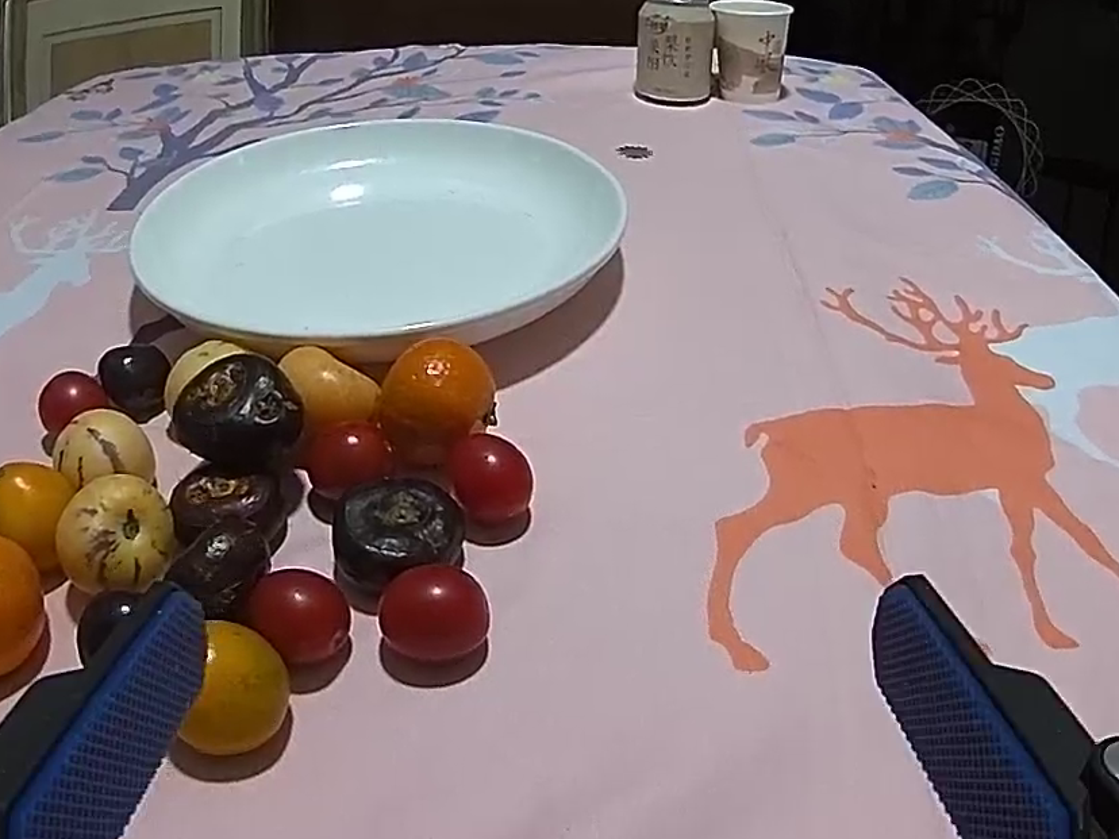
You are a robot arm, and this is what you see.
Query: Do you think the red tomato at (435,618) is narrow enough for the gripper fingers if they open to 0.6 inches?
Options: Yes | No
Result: No
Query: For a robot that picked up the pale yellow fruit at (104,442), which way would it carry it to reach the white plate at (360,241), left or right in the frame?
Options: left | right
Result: right
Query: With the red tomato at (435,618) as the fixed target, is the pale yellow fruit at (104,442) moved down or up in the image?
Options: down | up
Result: down
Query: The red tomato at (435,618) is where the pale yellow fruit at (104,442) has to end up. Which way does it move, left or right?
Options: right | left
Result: right
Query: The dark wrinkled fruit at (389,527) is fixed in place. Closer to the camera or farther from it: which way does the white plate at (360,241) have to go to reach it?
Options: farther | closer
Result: closer
